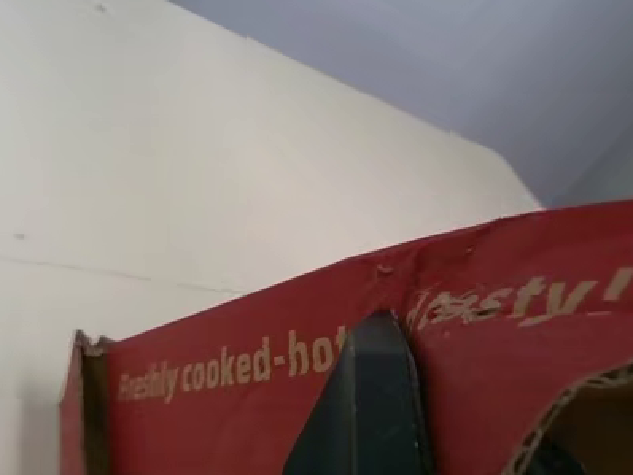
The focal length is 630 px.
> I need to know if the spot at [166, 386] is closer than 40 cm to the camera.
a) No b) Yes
b
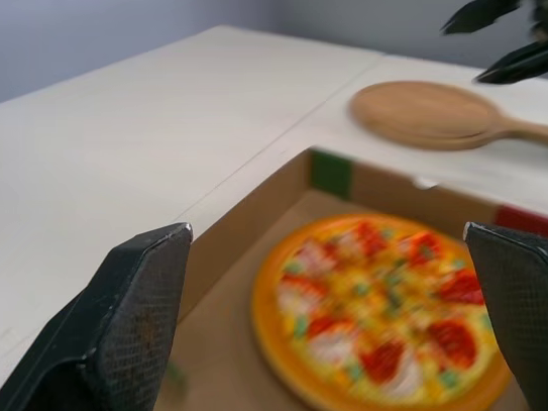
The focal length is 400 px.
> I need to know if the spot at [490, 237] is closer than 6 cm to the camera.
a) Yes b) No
b
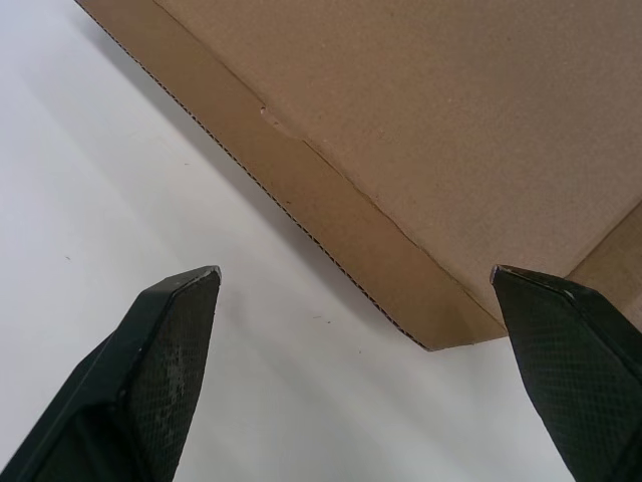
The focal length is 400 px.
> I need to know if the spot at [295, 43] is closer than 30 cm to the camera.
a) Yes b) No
a
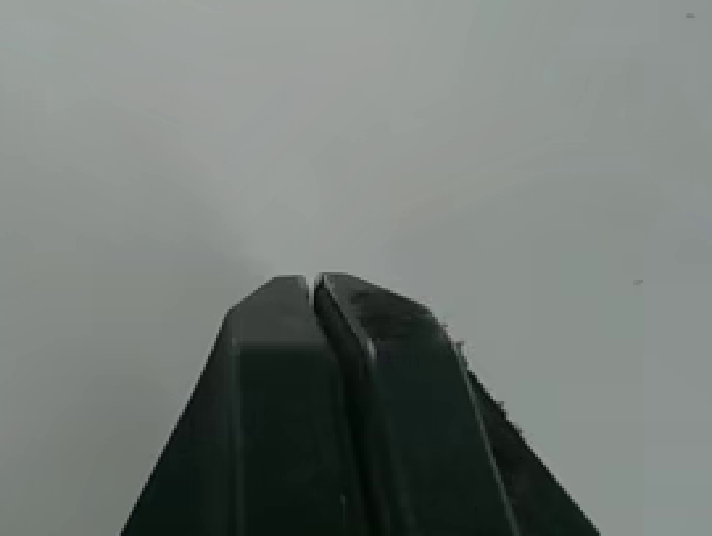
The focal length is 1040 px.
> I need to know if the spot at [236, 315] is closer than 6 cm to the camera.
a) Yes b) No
b
